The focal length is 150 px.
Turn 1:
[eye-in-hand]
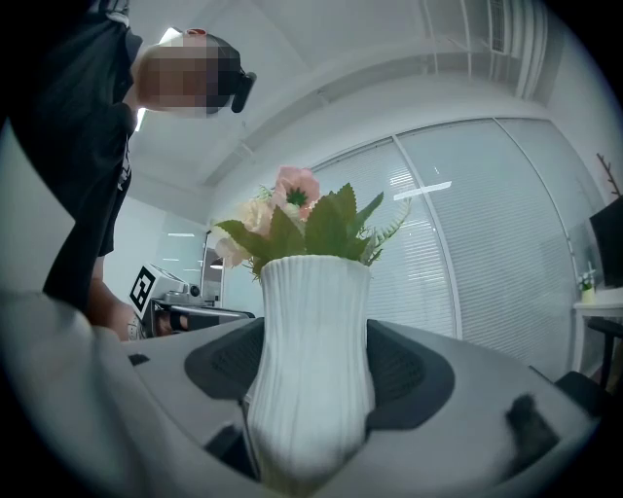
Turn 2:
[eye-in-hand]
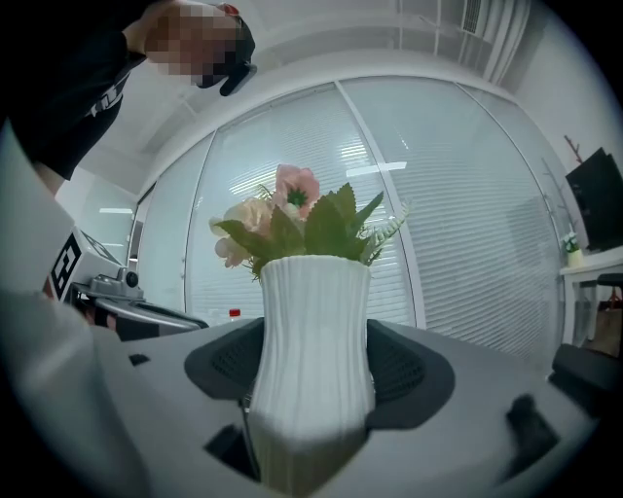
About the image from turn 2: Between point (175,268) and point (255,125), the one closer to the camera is point (175,268).
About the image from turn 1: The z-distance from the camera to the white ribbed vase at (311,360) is 0.07m.
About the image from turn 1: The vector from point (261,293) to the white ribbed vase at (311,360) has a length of 1.39m.
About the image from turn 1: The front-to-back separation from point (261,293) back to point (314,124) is 0.26m.
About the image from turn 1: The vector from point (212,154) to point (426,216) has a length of 3.11m.
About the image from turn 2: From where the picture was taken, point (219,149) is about 0.91m away.
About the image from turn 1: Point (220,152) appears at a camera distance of 2.00m.
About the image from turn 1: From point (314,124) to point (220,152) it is 1.65m.
